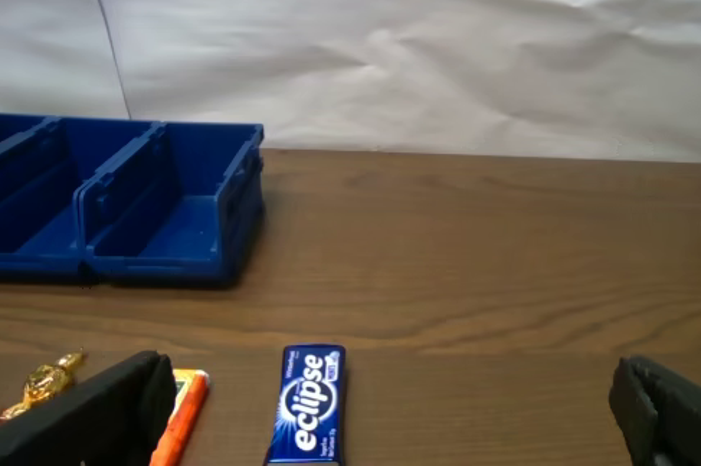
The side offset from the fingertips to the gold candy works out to twenty-one centimetres to the left.
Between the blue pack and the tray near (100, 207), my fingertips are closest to the blue pack.
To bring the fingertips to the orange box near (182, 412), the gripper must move four centimetres to the left, zero centimetres down and one centimetre back.
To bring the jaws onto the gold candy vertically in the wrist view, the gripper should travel fourteen centimetres down.
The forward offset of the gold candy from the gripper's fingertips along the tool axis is eleven centimetres.
